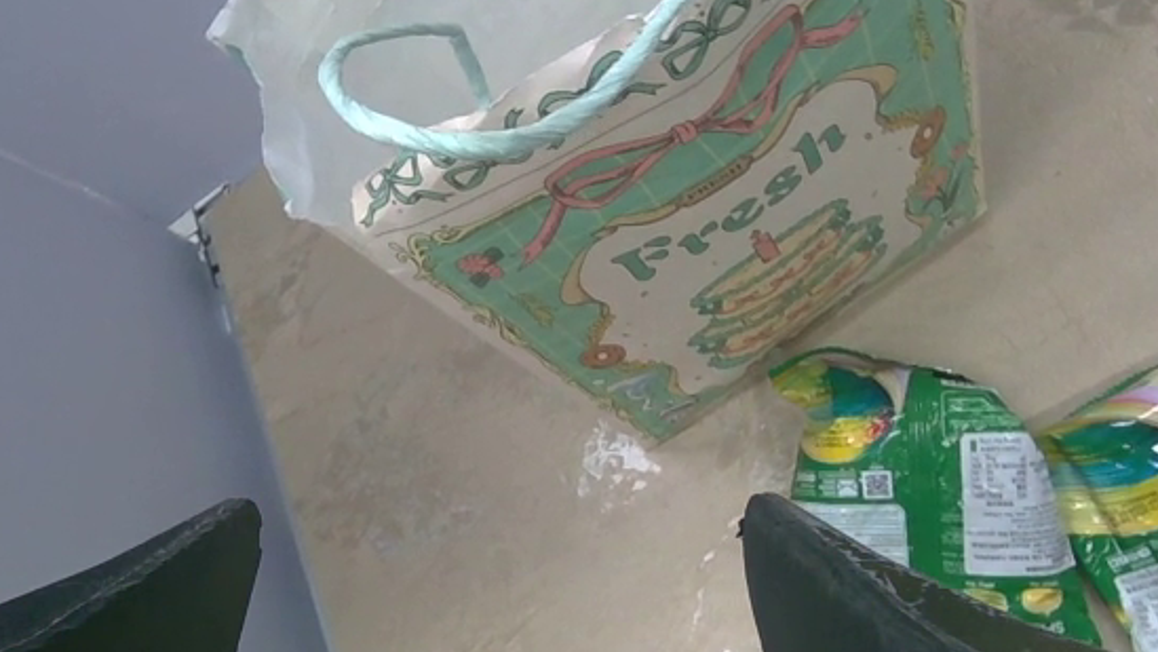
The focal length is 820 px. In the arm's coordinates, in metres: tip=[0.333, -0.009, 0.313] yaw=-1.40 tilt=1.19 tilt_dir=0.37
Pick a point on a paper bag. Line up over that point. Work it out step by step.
Paper bag: pixel (756, 148)
Where the gripper would land: (785, 590)
Gap right in the image ≈ 0.037 m (as if seen from straight overhead; perspective puts the point's pixel left of the landing spot)
Gap up in the image ≈ 0.118 m
Image right, in the arm's axes = (cos(yaw), sin(yaw)) = (cos(-1.40), sin(-1.40)) = (0.170, -0.985)
Image up, in the arm's axes = (-sin(yaw), cos(yaw)) = (0.985, 0.170)
Move = gap right * image right + gap up * image up = 0.037 * (0.170, -0.985) + 0.118 * (0.985, 0.170) = (0.123, -0.016) m
Goal = tip + move = (0.333, -0.009) + (0.123, -0.016) = (0.456, -0.025) m
Distance to move = sqrt(0.123^2 + (-0.016)^2) = 0.124 m
Lined up to begin with (within 0.02 m)? 0.124 >= 0.02, so no
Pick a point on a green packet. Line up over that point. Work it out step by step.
Green packet: pixel (916, 458)
Where the gripper would land: (785, 590)
Gap right in the image ≈ 0.067 m
Gap up in the image ≈ 0.048 m
Image right, in the arm's axes = (cos(yaw), sin(yaw)) = (cos(-1.40), sin(-1.40)) = (0.170, -0.985)
Image up, in the arm's axes = (-sin(yaw), cos(yaw)) = (0.985, 0.170)
Move = gap right * image right + gap up * image up = 0.067 * (0.170, -0.985) + 0.048 * (0.985, 0.170) = (0.059, -0.058) m
Goal = tip + move = (0.333, -0.009) + (0.059, -0.058) = (0.392, -0.067) m
Distance to move = sqrt(0.059^2 + (-0.058)^2) = 0.083 m
Lined up to begin with (within 0.02 m)? 0.083 >= 0.02, so no
